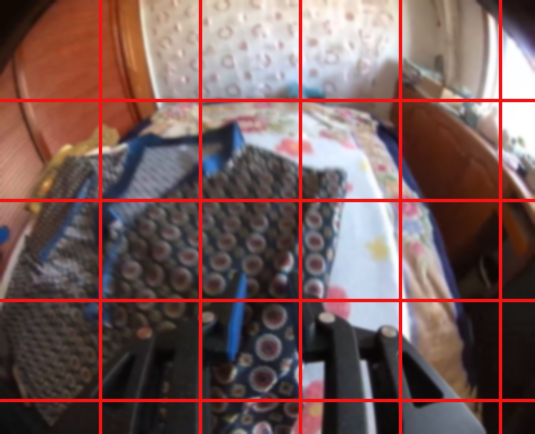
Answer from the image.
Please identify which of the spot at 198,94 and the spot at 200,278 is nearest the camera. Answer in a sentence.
The spot at 200,278 is the nearer one.
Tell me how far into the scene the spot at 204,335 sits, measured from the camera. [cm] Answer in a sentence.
It's about 6.9 centimeters away.
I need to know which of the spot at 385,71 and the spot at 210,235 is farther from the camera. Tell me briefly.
Probably the spot at 385,71.
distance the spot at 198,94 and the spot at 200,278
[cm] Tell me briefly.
Estimated: 201.9 centimeters.
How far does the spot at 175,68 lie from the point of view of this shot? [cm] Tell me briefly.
Around 135.1 centimeters.
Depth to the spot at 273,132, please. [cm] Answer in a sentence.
I'd estimate 76.8 centimeters.
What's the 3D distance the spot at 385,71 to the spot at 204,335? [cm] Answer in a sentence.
I get 203.8 centimeters.
